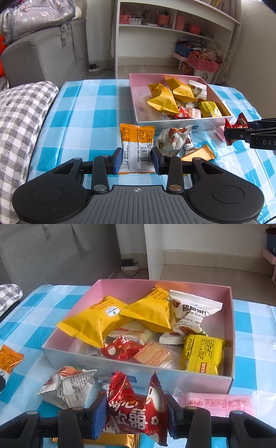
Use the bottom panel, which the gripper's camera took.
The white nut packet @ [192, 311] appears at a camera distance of twenty-seven centimetres.
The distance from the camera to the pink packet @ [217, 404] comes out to twenty centimetres.
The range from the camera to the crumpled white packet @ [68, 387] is twenty-one centimetres.
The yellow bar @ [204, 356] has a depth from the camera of twenty-four centimetres.
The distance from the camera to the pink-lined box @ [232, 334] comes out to twenty-five centimetres.
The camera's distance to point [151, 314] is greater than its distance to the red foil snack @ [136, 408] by seventeen centimetres.
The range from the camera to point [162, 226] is one hundred thirteen centimetres.
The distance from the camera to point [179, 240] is one hundred sixteen centimetres.
